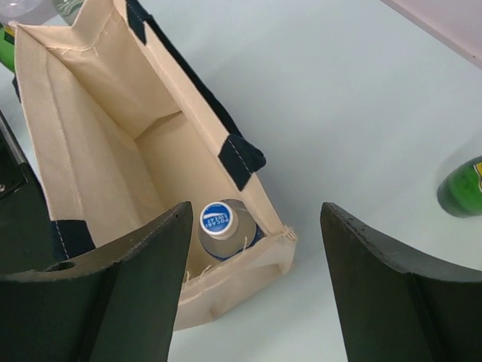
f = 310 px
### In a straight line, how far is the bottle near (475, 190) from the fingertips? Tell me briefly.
approx 33.6 centimetres

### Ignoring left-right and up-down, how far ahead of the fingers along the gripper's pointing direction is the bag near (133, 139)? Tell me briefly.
Around 29.7 centimetres forward.

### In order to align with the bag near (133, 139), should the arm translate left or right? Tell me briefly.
Left, no doubt.

